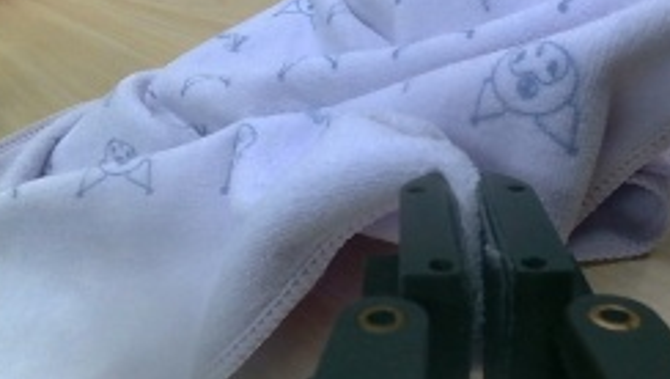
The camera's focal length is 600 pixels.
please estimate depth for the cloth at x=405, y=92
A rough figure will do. 0.15 m.
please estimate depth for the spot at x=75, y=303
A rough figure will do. 0.21 m.
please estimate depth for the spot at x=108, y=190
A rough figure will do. 0.21 m.
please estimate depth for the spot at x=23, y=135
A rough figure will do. 0.31 m.
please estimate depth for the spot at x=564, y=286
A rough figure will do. 0.07 m.
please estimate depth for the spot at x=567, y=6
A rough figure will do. 0.14 m.
